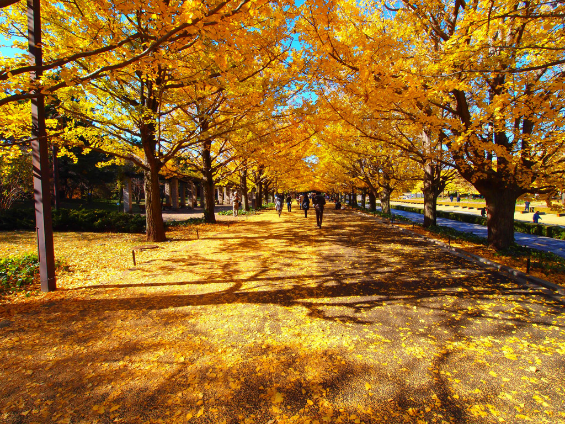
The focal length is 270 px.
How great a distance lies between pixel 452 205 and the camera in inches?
1930

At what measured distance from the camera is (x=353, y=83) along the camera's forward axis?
5.86 metres

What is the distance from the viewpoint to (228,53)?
18.0 feet

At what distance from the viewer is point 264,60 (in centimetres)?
703

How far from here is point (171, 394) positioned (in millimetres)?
2289

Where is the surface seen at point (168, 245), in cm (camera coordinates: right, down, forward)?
(-373, 111, 870)

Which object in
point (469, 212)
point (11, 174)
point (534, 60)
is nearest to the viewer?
point (534, 60)

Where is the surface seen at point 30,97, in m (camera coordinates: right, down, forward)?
(-3.20, -1.45, 3.37)

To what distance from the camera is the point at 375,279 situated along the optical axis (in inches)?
212

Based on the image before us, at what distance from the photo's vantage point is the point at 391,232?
12.4 metres

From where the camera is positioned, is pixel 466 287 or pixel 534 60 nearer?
pixel 466 287

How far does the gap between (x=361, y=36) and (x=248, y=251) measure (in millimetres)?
6186

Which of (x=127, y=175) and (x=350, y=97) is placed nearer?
(x=350, y=97)

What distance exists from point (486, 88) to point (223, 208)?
29985 millimetres

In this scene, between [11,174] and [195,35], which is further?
[11,174]

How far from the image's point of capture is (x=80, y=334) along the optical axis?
129 inches

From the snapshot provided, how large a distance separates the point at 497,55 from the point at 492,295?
5042mm

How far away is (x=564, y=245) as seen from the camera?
1166 centimetres

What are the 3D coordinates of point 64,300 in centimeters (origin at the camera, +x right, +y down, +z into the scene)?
(-357, 145, 435)

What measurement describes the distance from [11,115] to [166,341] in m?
5.44

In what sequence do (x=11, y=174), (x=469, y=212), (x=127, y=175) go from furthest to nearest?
(x=469, y=212)
(x=127, y=175)
(x=11, y=174)

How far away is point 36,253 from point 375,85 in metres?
9.07

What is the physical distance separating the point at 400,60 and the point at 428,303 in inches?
192
